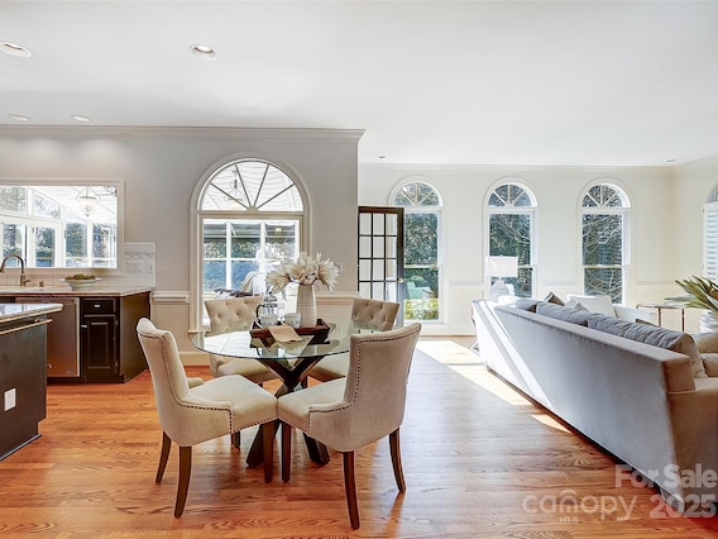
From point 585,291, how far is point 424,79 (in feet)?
16.1

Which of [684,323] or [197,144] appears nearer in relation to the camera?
[197,144]

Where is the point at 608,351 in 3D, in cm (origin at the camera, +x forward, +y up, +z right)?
(222, -45, 139)

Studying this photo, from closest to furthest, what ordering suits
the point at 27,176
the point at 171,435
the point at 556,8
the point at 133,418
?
the point at 171,435 → the point at 556,8 → the point at 133,418 → the point at 27,176

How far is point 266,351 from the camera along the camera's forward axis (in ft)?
6.49

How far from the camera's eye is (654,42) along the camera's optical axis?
2.63 m

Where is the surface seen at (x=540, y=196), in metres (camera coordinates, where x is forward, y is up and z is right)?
(6.23, 1.15, 2.85)

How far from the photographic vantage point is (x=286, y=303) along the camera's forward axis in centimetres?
440

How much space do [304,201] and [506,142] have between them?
2636mm

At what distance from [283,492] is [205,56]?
2828 mm

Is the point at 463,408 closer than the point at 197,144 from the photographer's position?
Yes

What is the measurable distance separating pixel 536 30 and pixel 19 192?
201 inches

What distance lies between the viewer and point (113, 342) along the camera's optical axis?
3598mm

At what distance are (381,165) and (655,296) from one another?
4886 millimetres

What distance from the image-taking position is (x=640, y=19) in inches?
93.5

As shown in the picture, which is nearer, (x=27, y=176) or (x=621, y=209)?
(x=27, y=176)

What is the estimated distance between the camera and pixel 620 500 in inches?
79.4

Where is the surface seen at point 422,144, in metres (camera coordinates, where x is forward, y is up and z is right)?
(4.93, 1.58, 0.80)

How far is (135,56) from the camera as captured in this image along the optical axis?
265 cm

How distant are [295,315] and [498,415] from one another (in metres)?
1.80

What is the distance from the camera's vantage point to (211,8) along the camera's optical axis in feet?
7.13

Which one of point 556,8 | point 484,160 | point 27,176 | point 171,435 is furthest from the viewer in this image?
point 484,160

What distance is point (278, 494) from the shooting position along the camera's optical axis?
1.98 metres
